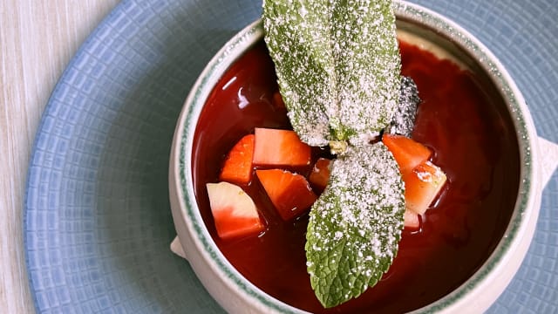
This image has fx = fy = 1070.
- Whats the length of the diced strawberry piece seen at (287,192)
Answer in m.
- It comes to about 0.018 m.
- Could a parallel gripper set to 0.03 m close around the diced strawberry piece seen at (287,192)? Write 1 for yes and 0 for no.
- 1
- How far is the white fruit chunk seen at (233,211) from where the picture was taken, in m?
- It's about 0.303 m away.
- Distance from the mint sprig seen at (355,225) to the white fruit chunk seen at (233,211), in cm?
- 3.6 cm
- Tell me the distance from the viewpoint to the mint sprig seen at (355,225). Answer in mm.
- It's roughly 291 mm from the lens.
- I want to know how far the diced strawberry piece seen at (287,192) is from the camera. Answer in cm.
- Close to 30.6 cm.
